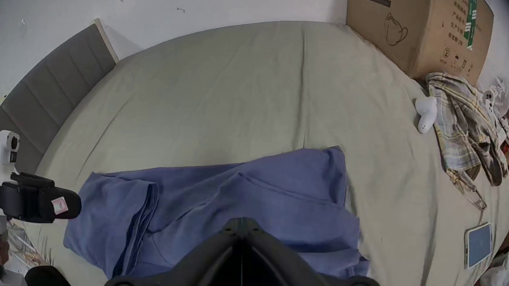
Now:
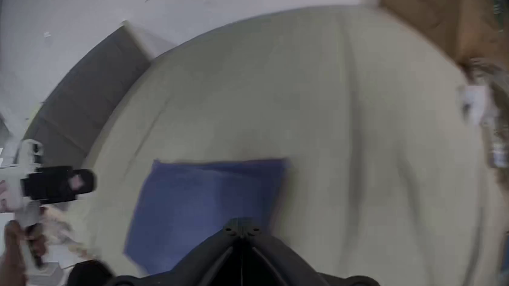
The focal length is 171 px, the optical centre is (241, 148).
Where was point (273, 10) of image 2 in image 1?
[240, 22]
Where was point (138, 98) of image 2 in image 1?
[99, 100]
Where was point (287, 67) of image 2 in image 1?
[243, 77]
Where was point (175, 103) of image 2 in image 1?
[132, 107]
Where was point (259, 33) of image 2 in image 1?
[223, 43]
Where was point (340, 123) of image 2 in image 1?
[288, 131]
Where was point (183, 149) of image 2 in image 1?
[135, 153]
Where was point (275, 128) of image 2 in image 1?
[224, 135]
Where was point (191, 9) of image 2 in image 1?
[162, 14]
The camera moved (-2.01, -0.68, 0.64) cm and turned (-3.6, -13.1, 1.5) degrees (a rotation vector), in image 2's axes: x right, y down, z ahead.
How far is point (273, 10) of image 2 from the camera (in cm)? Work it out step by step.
Same point in image 1: (240, 22)
Lens distortion: too large to triangulate
Depth by eye ≈ 71.1 cm
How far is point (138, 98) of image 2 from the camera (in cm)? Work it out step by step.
Same point in image 1: (99, 100)
Lens distortion: too large to triangulate
Depth by eye ≈ 63.0 cm
